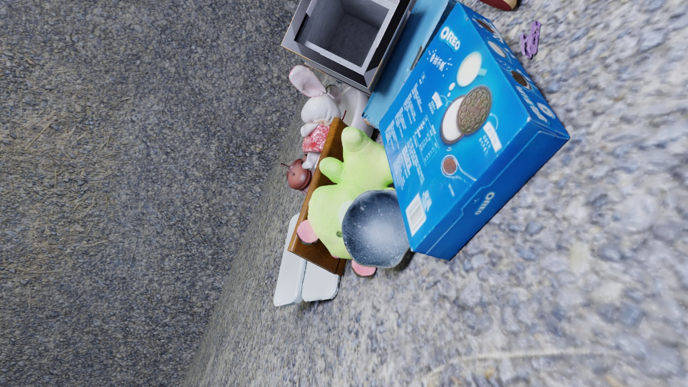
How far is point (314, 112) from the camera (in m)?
0.932
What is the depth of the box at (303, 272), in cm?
97.8
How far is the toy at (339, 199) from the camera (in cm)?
75.8
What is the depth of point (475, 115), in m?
0.541
